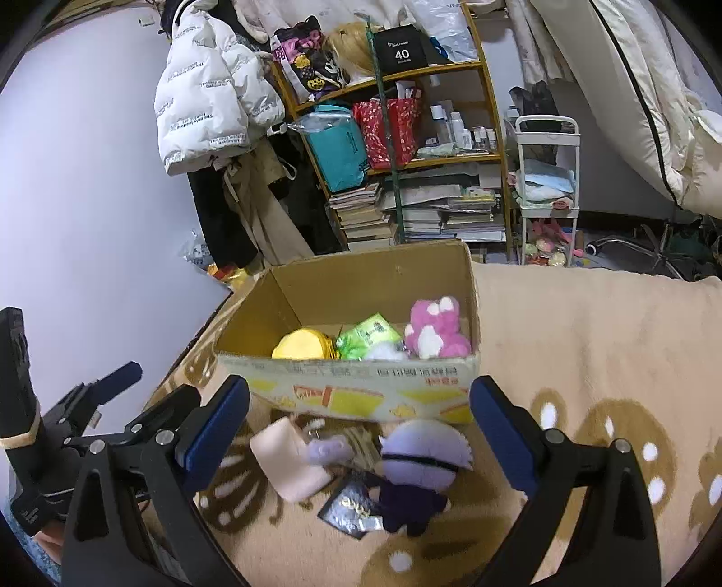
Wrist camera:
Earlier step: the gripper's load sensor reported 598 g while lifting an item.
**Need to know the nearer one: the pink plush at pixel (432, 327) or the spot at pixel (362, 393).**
The spot at pixel (362, 393), I think.

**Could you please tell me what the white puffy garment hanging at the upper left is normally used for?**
Keeping warm in cold weather

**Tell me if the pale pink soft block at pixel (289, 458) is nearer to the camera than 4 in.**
no

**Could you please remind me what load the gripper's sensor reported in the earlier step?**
598 g

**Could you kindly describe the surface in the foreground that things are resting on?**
They are resting on a beige blanket with a brown and white pattern.

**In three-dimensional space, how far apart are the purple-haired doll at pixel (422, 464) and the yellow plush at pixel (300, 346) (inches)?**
Roughly 7.1 in in a straight line.

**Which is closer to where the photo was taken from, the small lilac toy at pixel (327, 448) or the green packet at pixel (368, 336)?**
The small lilac toy, by the look of it.

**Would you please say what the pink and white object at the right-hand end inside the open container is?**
It appears to be a soft plush toy.

